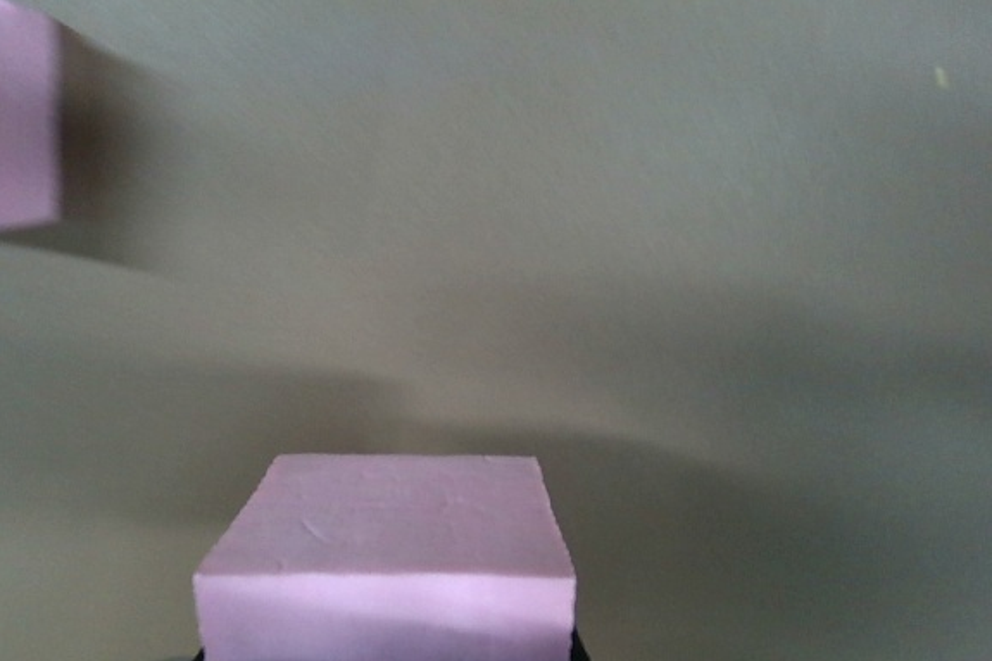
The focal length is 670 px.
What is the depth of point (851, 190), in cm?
21.8
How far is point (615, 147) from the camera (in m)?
0.212
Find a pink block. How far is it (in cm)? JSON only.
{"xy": [383, 599], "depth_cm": 11.4}
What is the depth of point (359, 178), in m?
0.214
